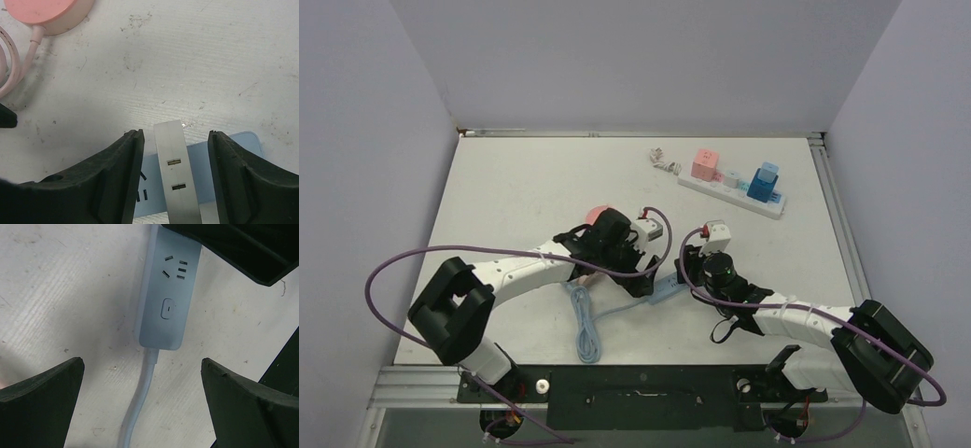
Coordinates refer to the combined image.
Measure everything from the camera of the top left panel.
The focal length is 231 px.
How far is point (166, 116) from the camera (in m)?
0.217
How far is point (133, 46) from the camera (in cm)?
24.4
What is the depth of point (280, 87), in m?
0.202
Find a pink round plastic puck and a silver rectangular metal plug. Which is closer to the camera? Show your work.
Pink round plastic puck: at (50, 4), depth ~ 24.2 cm
Silver rectangular metal plug: at (176, 176), depth ~ 11.9 cm
Compare the depths: 11.9 < 24.2
Closer: silver rectangular metal plug
